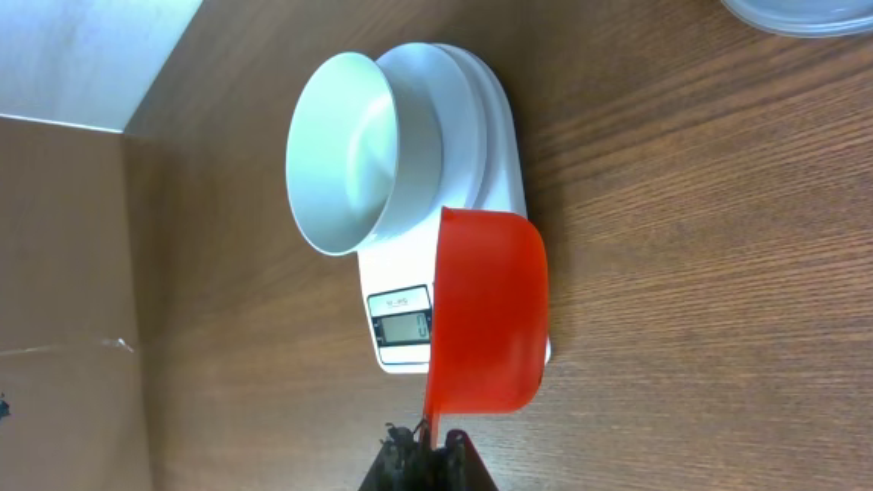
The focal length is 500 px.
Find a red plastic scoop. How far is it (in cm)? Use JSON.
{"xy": [490, 327], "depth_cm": 9.6}
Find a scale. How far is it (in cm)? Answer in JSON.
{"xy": [446, 75], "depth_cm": 29.6}
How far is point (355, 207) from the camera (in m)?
0.351
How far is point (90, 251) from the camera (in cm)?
90.1
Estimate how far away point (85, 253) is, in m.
0.895
